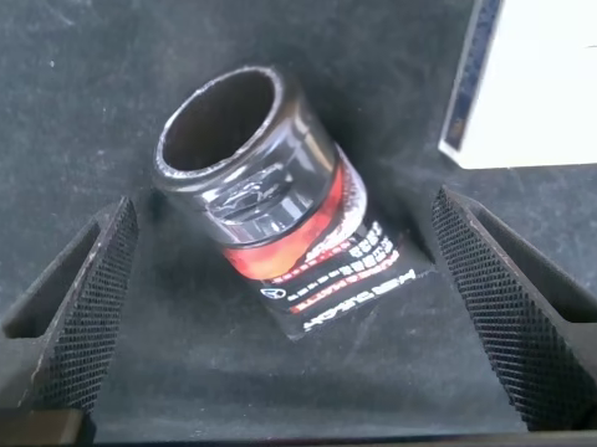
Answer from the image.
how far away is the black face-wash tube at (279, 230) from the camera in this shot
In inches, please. 4
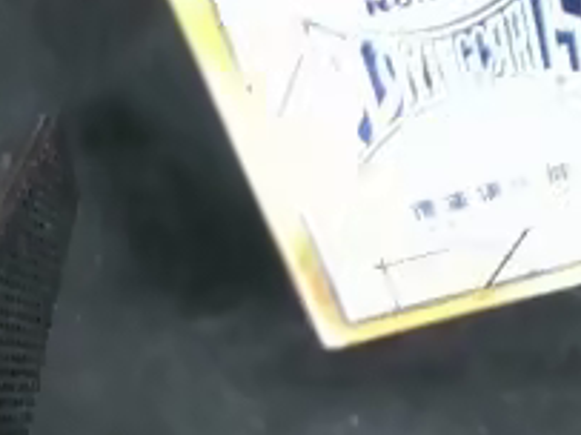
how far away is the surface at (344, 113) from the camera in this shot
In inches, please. 5
